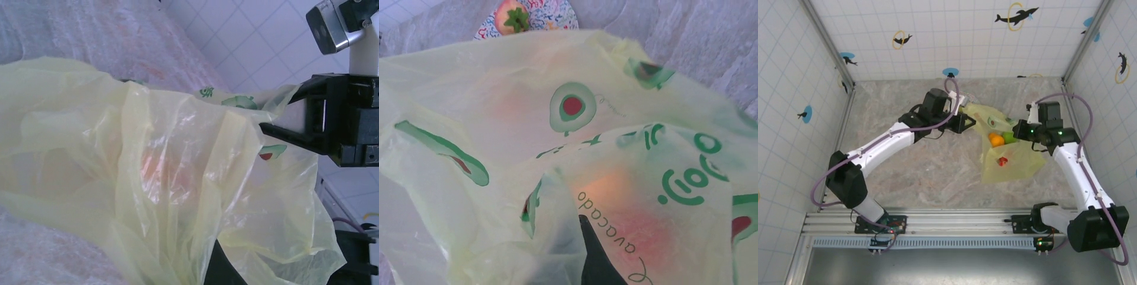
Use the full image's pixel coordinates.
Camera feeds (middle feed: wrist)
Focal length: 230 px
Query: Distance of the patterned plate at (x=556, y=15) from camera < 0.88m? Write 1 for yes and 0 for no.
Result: 1
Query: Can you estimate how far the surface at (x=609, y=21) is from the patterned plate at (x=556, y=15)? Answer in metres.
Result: 0.094m
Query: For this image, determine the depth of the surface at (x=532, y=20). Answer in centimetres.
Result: 40.2cm
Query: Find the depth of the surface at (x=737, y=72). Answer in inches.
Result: 9.8in
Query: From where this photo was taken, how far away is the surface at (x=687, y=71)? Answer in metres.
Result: 0.273m
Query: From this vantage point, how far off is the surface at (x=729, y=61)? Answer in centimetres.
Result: 25.5cm
